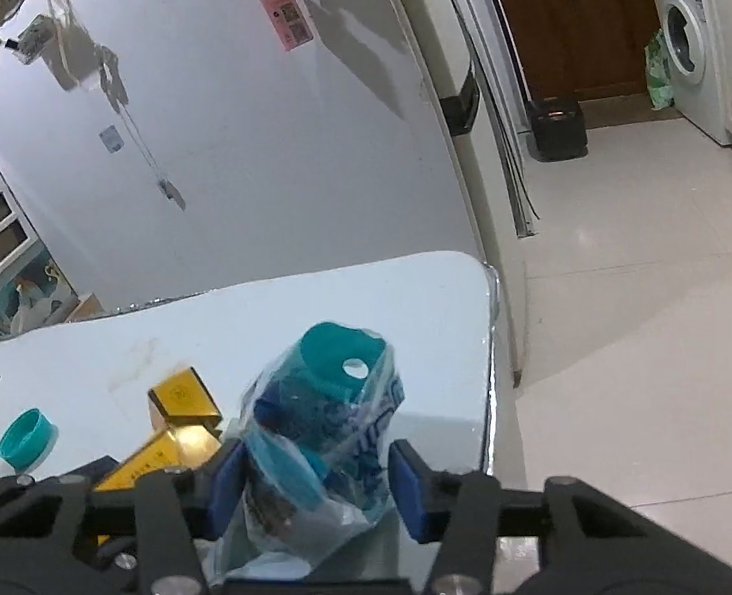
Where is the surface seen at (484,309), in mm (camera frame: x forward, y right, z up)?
(234, 59, -5)

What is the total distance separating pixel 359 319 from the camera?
0.267 metres

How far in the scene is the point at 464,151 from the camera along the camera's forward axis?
2.690 feet

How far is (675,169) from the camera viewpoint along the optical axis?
5.490ft

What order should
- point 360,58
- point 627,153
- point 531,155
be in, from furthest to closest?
point 531,155 → point 627,153 → point 360,58

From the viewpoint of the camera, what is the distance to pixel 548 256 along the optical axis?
1.511 m

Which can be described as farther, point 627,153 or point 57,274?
point 627,153

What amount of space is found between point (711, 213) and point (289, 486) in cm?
182.0

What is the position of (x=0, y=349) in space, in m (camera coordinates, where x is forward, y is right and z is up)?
(0.503, -0.486, -0.061)

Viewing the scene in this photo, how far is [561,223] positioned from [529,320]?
0.530m

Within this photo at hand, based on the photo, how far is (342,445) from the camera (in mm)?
124

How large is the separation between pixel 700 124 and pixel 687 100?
0.480ft

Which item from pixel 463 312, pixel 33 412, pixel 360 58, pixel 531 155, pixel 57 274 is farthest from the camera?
pixel 531 155

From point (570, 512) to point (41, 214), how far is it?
4.623 feet

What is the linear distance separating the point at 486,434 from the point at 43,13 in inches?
44.19

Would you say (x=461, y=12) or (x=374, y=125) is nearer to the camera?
(x=374, y=125)

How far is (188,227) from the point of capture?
1020 millimetres

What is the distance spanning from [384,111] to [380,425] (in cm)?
72.8

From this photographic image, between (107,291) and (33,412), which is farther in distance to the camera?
(107,291)

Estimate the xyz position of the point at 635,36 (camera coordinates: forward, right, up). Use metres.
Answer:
(2.115, 1.548, 1.492)

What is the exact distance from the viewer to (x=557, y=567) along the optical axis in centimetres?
5.7

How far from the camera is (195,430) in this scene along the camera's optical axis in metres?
0.175

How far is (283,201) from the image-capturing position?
0.926 meters
